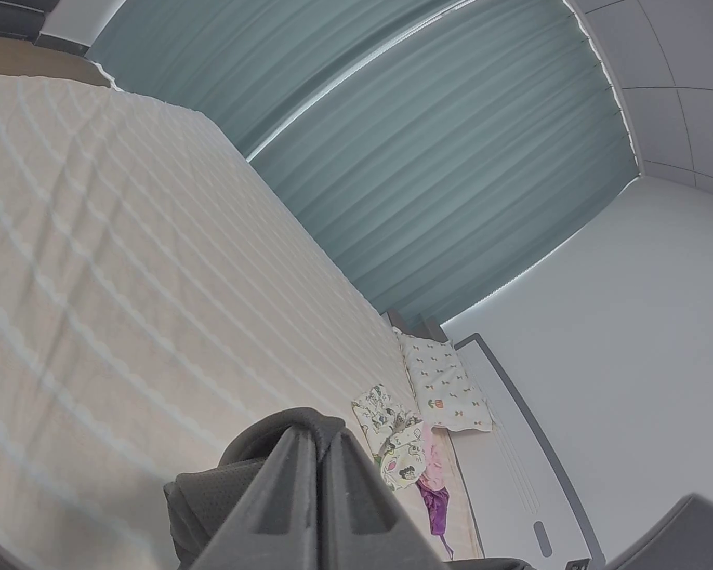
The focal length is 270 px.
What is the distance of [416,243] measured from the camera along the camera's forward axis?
1.813m

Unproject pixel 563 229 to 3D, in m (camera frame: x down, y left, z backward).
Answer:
(-0.423, -1.610, -1.824)

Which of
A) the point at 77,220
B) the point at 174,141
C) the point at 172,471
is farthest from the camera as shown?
the point at 174,141

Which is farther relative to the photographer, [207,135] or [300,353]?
[207,135]

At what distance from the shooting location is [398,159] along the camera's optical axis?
5.132 feet

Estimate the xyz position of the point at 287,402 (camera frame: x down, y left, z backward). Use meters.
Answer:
(0.226, 0.127, -0.476)

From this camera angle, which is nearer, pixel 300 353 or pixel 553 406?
pixel 300 353

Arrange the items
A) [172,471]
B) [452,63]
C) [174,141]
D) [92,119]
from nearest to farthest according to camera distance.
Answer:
[172,471], [92,119], [174,141], [452,63]

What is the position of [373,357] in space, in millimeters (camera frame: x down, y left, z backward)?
(296, -74, -1085)

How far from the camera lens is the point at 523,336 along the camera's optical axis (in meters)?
1.525

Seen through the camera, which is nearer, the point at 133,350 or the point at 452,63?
the point at 133,350

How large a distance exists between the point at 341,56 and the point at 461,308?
1.888 metres

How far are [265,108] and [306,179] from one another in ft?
1.641

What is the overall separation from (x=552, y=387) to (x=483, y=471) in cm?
53.9

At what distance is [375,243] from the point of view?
179.0 centimetres

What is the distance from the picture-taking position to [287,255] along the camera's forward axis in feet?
3.059

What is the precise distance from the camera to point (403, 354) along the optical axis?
1523 mm

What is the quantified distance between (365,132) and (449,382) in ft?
4.877

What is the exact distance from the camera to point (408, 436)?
67.0cm

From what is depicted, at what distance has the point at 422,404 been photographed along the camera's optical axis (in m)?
1.196

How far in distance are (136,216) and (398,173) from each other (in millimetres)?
1493

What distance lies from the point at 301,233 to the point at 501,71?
1627 mm

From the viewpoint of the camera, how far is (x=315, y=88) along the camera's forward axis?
1.341 metres
